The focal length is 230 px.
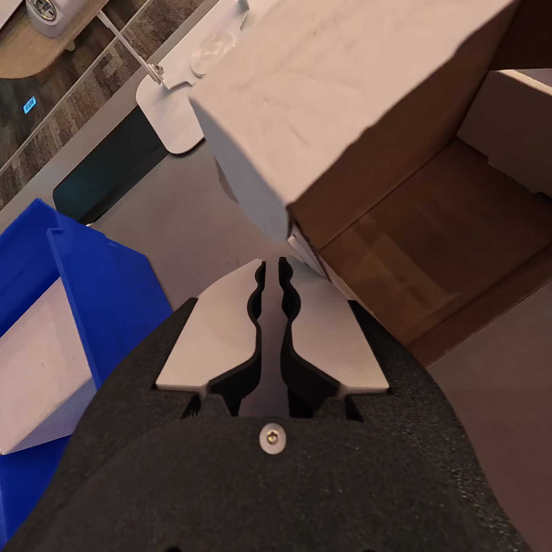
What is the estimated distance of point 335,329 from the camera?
0.081m

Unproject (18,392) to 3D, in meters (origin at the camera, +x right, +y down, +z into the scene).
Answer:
(-0.229, 0.103, 0.206)

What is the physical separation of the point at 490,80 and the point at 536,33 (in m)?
0.044

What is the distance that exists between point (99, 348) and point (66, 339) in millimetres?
100

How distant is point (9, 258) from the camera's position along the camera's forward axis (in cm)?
19.1

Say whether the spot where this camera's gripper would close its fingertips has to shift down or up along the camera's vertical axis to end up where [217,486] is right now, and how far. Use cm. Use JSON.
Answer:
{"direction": "down", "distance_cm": 4.7}

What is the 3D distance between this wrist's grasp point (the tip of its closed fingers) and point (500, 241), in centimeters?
15.7

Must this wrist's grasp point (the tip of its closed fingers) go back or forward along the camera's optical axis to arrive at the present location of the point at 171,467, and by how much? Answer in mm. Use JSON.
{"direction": "back", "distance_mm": 99}

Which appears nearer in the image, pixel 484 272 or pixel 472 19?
pixel 472 19

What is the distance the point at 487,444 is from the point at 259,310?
16.8 centimetres

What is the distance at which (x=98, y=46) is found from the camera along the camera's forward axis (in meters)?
1.877

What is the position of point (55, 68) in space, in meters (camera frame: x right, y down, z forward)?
(-1.958, -1.843, 2.057)

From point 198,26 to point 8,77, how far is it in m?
0.254

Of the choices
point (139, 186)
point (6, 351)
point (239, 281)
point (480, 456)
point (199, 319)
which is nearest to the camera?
point (199, 319)

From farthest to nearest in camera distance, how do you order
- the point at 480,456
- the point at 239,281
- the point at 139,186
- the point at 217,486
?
the point at 139,186
the point at 480,456
the point at 239,281
the point at 217,486

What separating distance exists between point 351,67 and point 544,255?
7.35 inches

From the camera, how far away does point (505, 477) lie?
0.453ft

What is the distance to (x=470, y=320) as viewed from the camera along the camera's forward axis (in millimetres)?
157

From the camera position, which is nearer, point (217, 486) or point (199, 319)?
point (217, 486)

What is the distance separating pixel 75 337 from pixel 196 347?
19.2cm

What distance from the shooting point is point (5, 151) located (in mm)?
2089

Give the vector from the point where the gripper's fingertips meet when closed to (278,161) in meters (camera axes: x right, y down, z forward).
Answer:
(0.002, -0.019, -0.088)

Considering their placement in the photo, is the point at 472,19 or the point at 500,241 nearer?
the point at 472,19

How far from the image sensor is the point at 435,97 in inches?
3.99

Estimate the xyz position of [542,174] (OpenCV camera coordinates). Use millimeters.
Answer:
(169, -64, 147)

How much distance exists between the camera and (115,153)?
12.68 inches

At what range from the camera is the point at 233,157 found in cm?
6.5
